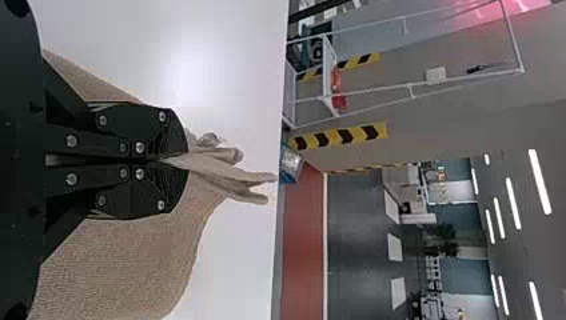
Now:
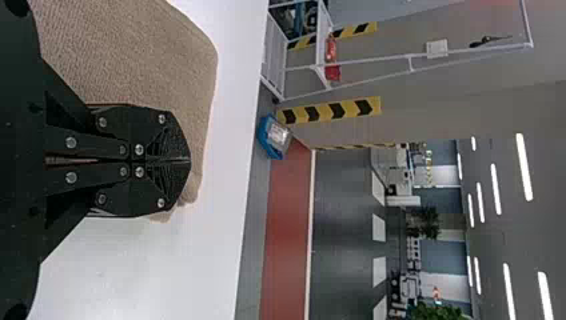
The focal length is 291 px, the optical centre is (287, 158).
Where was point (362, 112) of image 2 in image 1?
[369, 137]
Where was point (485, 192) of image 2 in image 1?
[502, 207]
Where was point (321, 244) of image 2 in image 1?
[336, 265]
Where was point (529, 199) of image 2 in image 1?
[547, 213]
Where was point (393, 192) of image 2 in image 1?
[407, 210]
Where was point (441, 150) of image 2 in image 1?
[454, 165]
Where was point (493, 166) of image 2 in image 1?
[508, 180]
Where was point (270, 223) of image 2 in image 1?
[286, 246]
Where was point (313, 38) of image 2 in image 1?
[319, 69]
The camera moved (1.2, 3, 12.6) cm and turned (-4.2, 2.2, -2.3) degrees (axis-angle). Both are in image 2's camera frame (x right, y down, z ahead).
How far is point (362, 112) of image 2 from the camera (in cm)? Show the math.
In image 1: (369, 137)
Lens distortion: small
With the camera's turn undone = (369, 137) rotated by (4.2, -2.2, 2.3) degrees = (359, 119)
Shift in y = 119 − 112 = 7 px, too small to triangulate
Estimated depth ≈ 202.8 cm
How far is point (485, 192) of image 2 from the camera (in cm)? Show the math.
In image 1: (502, 207)
Lens distortion: small
With the camera's turn undone = (502, 207) rotated by (4.2, -2.2, 2.3) degrees = (481, 192)
Shift in x = 481 − 485 = -4 px, too small to triangulate
Estimated depth ≈ 799.4 cm
